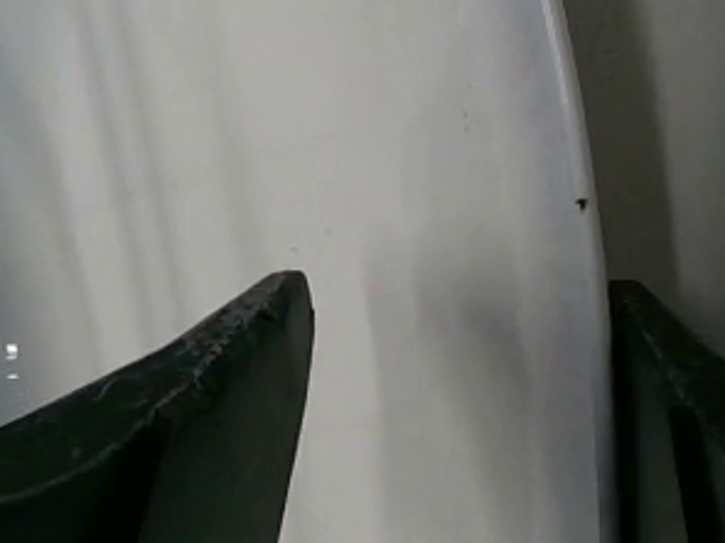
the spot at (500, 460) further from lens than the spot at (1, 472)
Yep.

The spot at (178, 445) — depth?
8.7 cm.

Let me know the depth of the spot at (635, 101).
14.8 cm.

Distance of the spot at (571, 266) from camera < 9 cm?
Nope.

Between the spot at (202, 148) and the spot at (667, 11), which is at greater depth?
The spot at (202, 148).

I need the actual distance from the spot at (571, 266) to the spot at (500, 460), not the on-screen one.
4.0 cm.

